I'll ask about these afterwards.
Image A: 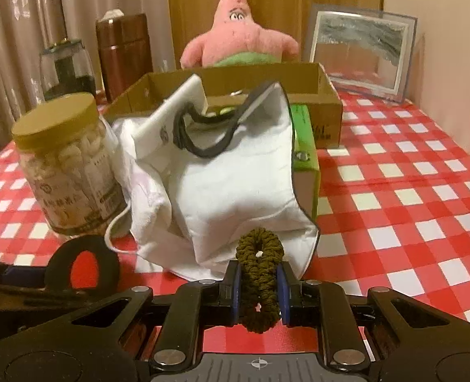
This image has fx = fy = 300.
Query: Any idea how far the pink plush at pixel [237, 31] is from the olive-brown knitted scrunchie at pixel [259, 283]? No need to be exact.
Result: about 20 inches
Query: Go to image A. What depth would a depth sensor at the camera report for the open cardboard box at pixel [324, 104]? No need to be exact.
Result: about 14 inches
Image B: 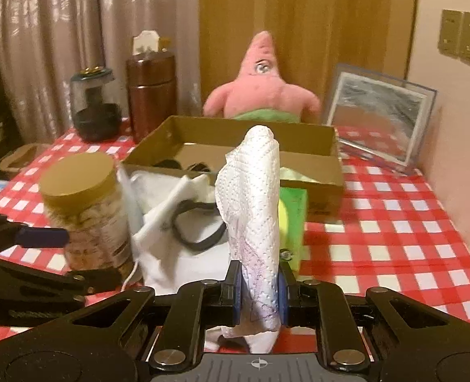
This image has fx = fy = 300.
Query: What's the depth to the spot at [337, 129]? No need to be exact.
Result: about 23 inches
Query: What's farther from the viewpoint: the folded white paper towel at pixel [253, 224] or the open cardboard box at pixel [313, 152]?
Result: the open cardboard box
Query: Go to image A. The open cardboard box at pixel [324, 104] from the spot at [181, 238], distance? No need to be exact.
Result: about 9 inches
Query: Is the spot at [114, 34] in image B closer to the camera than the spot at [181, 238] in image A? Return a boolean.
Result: false
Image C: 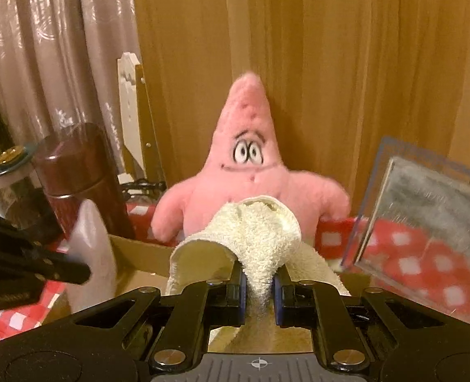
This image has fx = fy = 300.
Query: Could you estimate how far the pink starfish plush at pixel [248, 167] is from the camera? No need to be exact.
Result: about 13 inches
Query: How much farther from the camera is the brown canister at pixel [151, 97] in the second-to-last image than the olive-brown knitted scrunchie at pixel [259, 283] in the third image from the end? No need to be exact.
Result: 18 inches
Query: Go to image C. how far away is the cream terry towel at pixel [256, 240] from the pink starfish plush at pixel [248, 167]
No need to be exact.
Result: about 9 inches
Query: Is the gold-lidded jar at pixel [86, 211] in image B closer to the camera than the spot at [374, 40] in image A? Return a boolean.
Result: true
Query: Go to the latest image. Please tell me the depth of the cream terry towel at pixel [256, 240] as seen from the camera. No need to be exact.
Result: about 5 inches
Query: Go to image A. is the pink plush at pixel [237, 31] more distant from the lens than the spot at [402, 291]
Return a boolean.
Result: true
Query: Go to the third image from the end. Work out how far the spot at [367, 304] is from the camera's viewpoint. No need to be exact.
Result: about 3 inches
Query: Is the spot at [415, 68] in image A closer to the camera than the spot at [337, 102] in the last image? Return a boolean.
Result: false
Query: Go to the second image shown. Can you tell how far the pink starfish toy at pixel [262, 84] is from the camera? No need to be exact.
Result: about 22 inches
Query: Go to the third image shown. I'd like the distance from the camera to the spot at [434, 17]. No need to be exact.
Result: about 11 inches
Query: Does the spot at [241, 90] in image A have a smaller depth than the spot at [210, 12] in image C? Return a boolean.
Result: false
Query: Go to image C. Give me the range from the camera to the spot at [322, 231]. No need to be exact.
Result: about 17 inches
